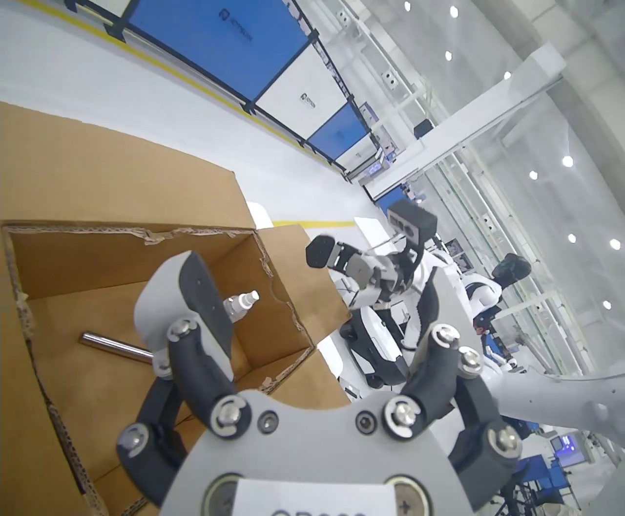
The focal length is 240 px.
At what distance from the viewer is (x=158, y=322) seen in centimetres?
7.8

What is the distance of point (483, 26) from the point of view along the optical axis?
359.0 cm

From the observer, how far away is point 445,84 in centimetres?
491.2

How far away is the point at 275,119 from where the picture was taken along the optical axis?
286.7cm

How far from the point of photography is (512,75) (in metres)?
3.39

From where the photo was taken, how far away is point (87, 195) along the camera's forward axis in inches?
8.38

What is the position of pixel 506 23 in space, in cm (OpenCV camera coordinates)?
(308.3, -386.0, 332.2)

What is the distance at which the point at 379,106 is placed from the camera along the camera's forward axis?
529.3cm

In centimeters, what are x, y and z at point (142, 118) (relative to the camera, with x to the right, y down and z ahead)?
(-102.9, -81.2, 129.8)

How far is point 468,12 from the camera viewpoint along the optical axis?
364.6 centimetres

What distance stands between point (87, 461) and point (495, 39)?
242.03 inches

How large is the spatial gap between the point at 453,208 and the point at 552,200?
6.666 ft

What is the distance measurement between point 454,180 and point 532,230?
212.8 centimetres

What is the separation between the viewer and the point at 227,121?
2.08 m

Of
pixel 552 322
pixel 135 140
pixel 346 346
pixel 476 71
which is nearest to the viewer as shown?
pixel 135 140

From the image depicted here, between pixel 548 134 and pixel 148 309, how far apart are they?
628.8cm

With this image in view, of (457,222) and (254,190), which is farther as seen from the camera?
(457,222)

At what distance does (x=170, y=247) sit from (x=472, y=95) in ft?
21.13

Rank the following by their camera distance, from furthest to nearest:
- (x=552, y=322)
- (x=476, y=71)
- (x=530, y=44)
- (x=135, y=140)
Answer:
1. (x=552, y=322)
2. (x=476, y=71)
3. (x=530, y=44)
4. (x=135, y=140)

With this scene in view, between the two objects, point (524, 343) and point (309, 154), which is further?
point (524, 343)

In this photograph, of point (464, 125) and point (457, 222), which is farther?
point (457, 222)

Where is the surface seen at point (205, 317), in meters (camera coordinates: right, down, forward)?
(-0.043, 0.023, 0.088)

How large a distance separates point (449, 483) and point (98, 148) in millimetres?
368
